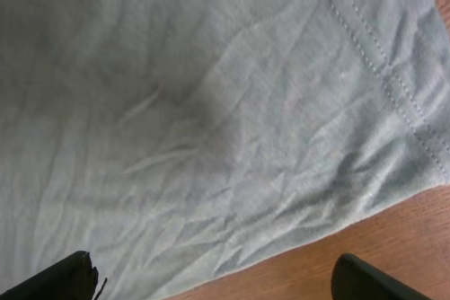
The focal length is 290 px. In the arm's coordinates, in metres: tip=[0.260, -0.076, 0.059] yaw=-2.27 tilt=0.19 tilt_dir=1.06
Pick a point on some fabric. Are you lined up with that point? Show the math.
Fabric: at (171, 135)
Where the gripper would land: (237, 168)
Gap right in the picture ≈ -0.035 m
Gap up in the picture ≈ 0.017 m
Picture right, in the arm's axes = (cos(yaw), sin(yaw)) = (cos(-2.27), sin(-2.27)) = (-0.644, -0.765)
Picture up, in the arm's axes = (-sin(yaw), cos(yaw)) = (0.765, -0.644)
Move = gap right × picture right + gap up × picture up = -0.035 × (-0.644, -0.765) + 0.017 × (0.765, -0.644) = (0.036, 0.016) m
New position = tip + move = (0.260, -0.076) + (0.036, 0.016) = (0.296, -0.060) m
Length of the move = √(0.036² + 0.016²) = 0.039 m
Lined up (within 0.02 m)? 0.039 ≥ 0.02, so no
